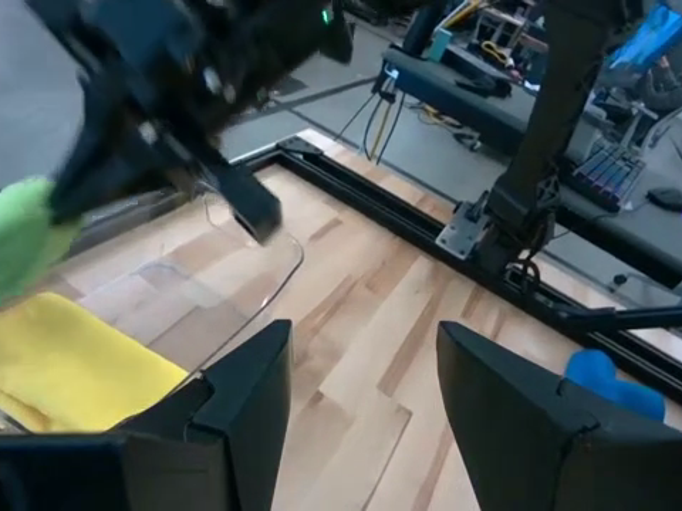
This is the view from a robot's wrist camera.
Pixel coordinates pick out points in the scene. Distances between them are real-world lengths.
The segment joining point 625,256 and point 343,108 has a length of 282.9 centimetres.
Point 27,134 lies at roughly 205.3 centimetres from the camera.
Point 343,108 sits 342.7 centimetres from the camera.
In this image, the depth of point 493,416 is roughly 7.8 centimetres.
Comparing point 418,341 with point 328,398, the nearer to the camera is point 328,398.
